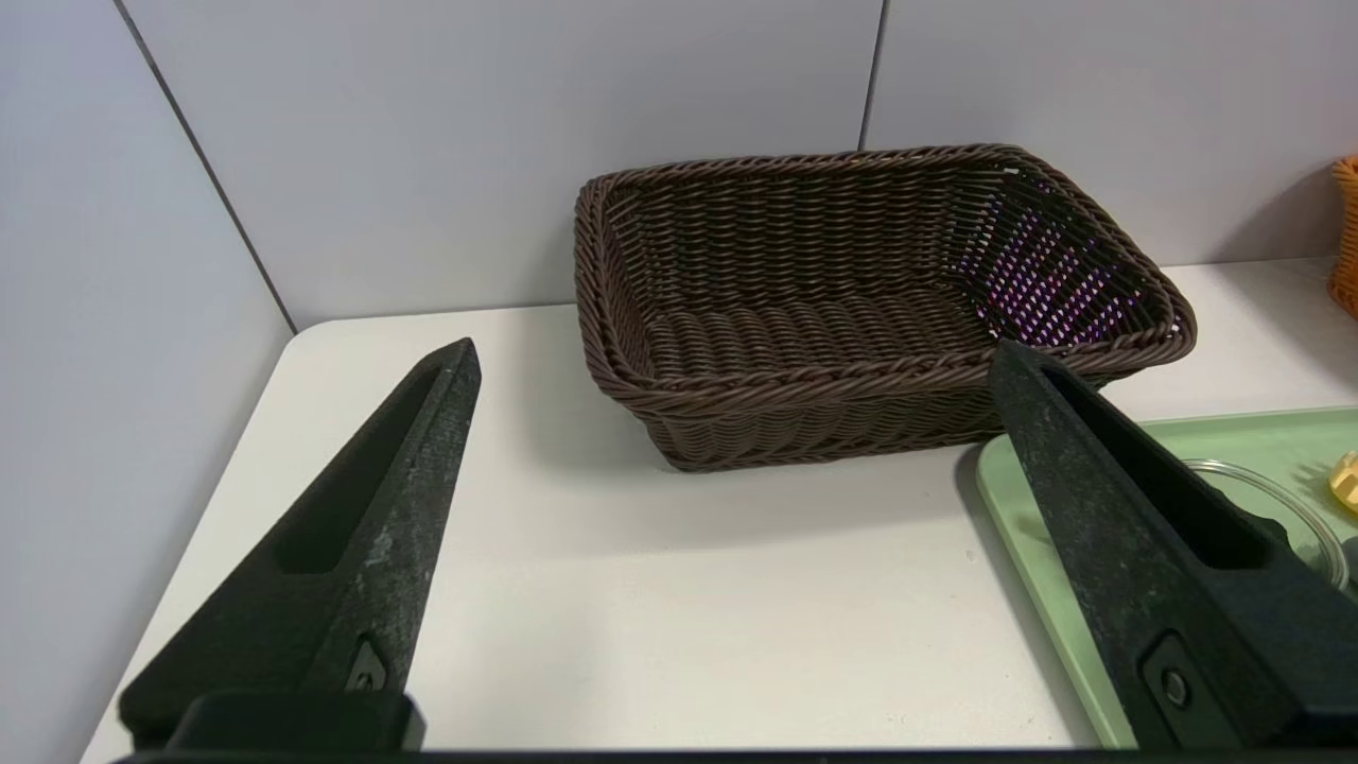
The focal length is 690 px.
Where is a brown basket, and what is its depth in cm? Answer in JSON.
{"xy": [848, 383], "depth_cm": 30.0}
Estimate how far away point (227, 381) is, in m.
0.43
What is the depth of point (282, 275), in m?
0.47
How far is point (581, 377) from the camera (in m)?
0.45
